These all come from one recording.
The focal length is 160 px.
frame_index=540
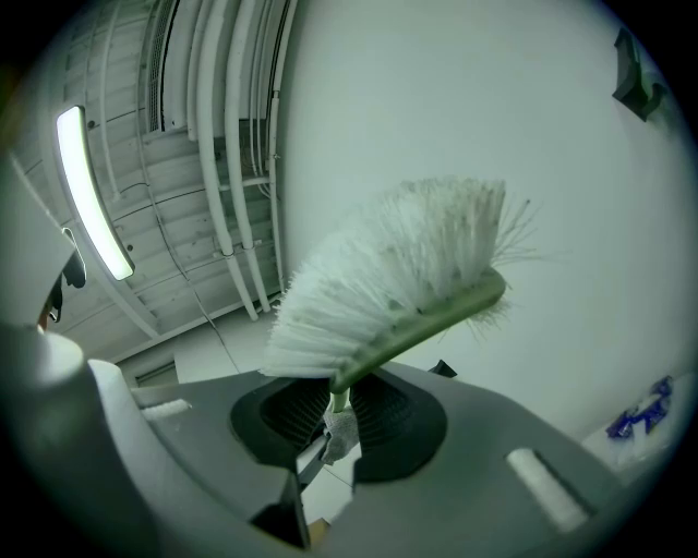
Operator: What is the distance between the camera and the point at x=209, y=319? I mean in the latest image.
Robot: I'd say 147.1 cm.
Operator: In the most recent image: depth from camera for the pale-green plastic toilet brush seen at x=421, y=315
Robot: 6.5 cm.
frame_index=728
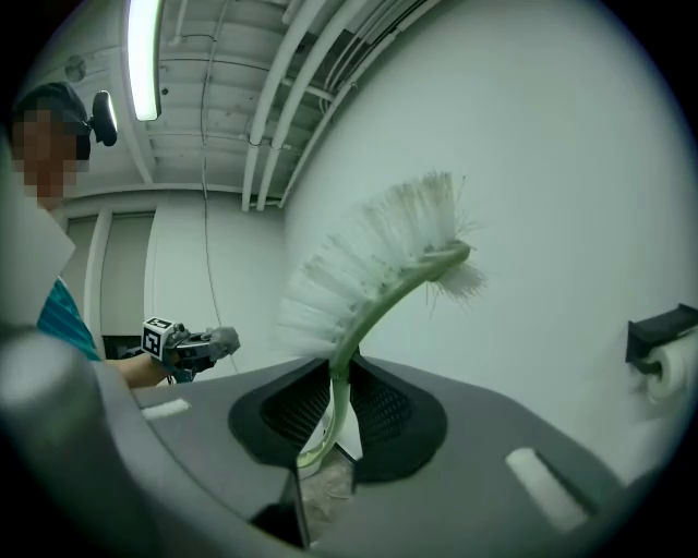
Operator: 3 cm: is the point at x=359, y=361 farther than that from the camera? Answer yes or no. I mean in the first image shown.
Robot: Yes.
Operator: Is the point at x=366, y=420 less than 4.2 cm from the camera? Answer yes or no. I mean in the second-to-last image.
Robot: No.
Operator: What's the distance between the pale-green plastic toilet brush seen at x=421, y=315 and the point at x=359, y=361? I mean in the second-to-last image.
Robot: I get 3.6 cm.
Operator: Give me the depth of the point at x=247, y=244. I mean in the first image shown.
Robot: About 118.1 cm.
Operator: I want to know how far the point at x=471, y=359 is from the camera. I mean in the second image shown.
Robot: Somewhere near 38.9 cm.
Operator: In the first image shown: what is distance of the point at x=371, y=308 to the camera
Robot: Close to 7.1 cm.
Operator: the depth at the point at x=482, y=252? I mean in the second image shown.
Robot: The point at x=482, y=252 sits about 37.3 cm away.
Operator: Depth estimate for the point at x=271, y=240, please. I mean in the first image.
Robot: About 170.4 cm.
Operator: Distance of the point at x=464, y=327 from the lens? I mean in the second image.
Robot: Maybe 41.6 cm.
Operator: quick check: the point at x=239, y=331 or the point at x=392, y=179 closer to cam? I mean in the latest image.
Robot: The point at x=392, y=179 is nearer.
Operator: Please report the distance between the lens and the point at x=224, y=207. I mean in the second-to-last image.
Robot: Its depth is about 113.6 cm.
